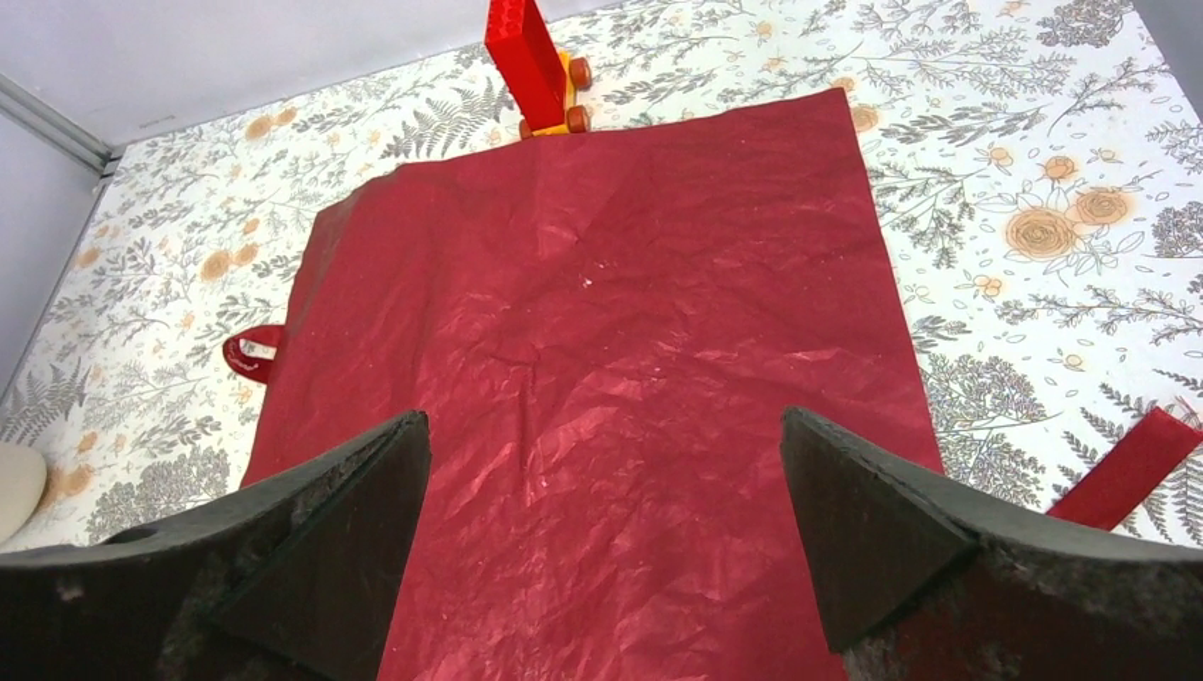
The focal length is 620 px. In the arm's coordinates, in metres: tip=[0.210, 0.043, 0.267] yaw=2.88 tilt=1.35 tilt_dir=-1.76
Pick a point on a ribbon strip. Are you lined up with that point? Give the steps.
Ribbon strip: pixel (1128, 468)
Spot straight below the gripper: (738, 560)
Error right in the picture ≈ 0.216 m
Error up in the picture ≈ 0.039 m
Picture right, in the arm's axes = (cos(yaw), sin(yaw)) = (cos(2.88), sin(2.88)) = (-0.966, 0.259)
Picture up, in the arm's axes = (-sin(yaw), cos(yaw)) = (-0.259, -0.966)
Move = error right * picture right + error up * picture up = 0.216 * (-0.966, 0.259) + 0.039 * (-0.259, -0.966) = (-0.219, 0.018) m
Goal = tip + move = (0.210, 0.043) + (-0.219, 0.018) = (-0.009, 0.061) m
Distance to move = sqrt((-0.219)^2 + 0.018^2) = 0.220 m
Lined up (within 0.02 m)? 0.220 >= 0.02, so no
